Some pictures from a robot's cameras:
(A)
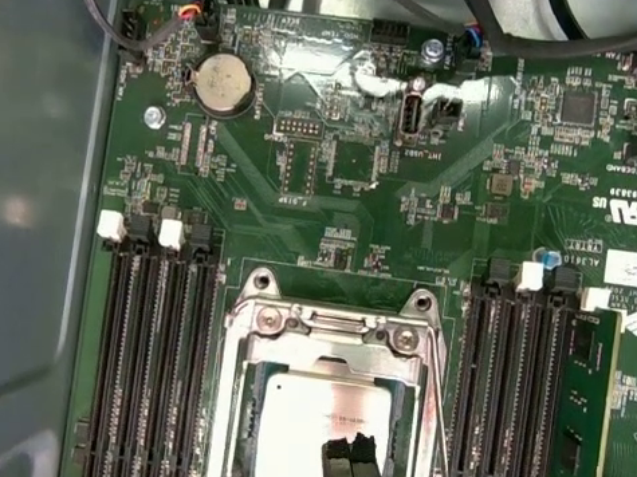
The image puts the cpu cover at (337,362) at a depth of 177 mm.
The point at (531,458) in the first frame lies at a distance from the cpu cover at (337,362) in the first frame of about 73 mm.
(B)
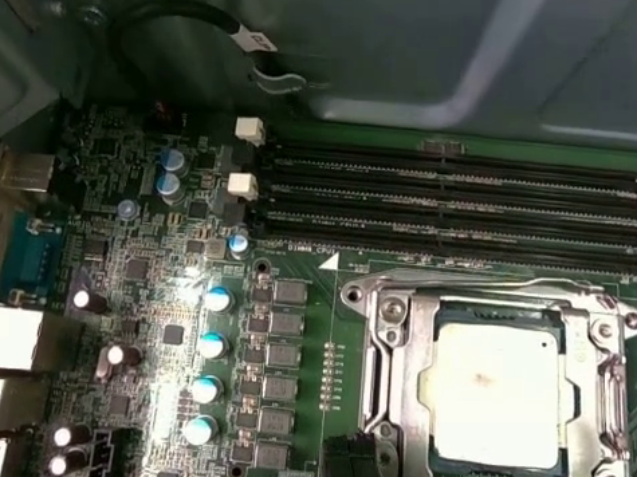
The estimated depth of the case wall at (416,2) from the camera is 138 mm.
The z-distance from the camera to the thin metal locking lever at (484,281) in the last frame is 179 mm.
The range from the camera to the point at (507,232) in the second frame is 186 mm.
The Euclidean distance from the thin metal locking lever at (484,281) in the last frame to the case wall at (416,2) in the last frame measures 91 mm.
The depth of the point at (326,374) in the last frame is 174 mm.
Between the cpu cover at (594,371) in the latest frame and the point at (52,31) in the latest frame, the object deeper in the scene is the cpu cover at (594,371) in the latest frame.
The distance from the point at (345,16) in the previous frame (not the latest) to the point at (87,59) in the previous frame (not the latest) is 94 mm.
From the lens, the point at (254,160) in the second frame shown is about 176 mm away.
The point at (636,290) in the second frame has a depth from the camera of 183 mm.
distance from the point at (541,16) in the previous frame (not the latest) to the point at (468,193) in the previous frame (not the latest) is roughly 76 mm
